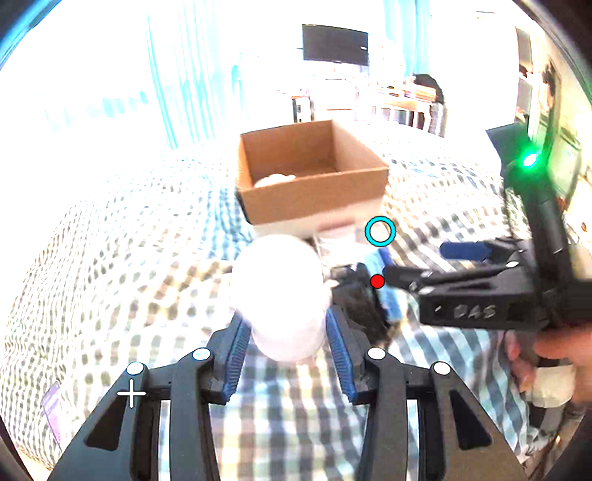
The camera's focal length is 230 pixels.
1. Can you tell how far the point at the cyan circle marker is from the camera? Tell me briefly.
Roughly 26.5 centimetres from the viewpoint.
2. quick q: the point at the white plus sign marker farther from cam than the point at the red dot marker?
no
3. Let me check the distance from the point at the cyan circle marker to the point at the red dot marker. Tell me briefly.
Best guess: 9.3 centimetres.
